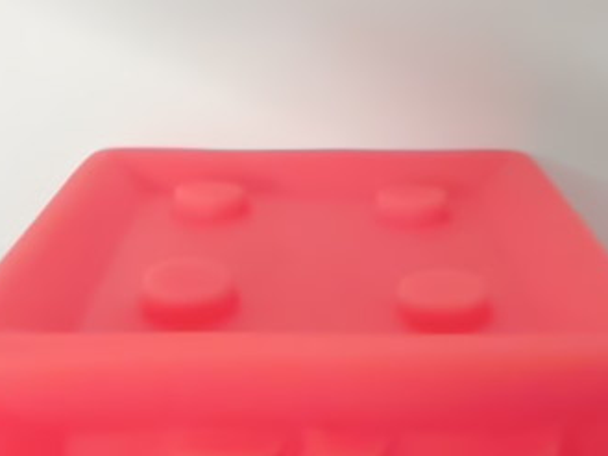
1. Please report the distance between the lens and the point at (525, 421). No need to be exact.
7 centimetres
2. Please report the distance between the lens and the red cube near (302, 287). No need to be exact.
8 centimetres
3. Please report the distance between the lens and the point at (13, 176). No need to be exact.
11 centimetres
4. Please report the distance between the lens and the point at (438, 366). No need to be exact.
7 centimetres
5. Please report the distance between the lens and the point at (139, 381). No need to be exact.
7 centimetres
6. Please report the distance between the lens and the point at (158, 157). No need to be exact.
11 centimetres
